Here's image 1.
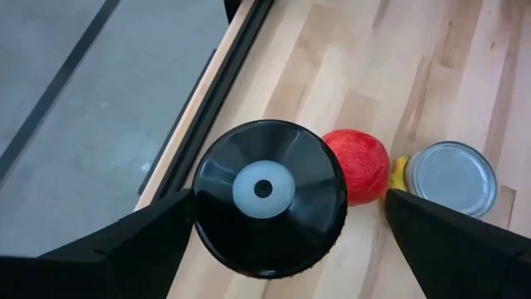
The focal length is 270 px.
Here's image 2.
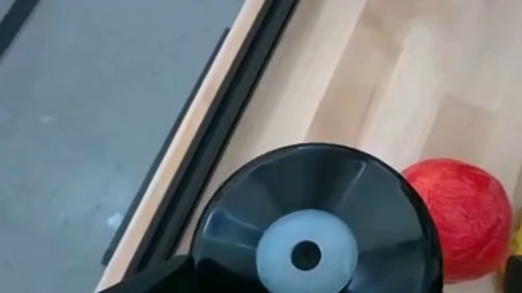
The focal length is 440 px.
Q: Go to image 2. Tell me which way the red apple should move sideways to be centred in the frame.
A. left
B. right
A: A.
